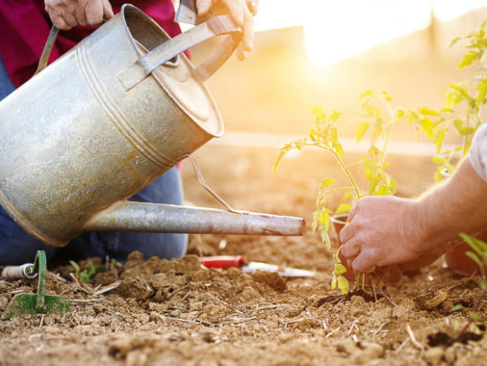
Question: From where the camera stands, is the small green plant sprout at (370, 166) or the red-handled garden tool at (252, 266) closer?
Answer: The small green plant sprout

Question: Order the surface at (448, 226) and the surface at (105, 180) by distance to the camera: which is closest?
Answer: The surface at (448, 226)

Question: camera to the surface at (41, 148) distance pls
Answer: About 102.3 cm

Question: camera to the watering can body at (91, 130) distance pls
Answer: About 101.4 cm

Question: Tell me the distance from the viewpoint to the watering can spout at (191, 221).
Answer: About 106.8 cm

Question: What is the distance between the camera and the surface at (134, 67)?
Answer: About 100.7 cm

